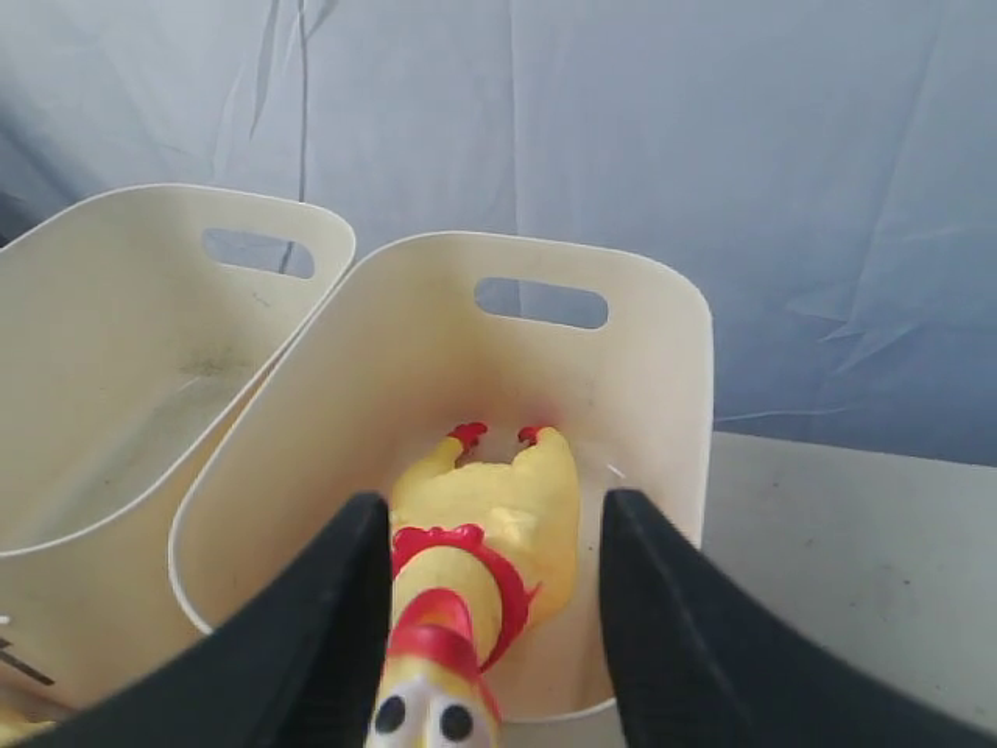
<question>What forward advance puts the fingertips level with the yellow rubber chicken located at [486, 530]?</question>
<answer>Roughly 14 cm.</answer>
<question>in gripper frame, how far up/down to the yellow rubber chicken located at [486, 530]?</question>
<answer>9 cm down.</answer>
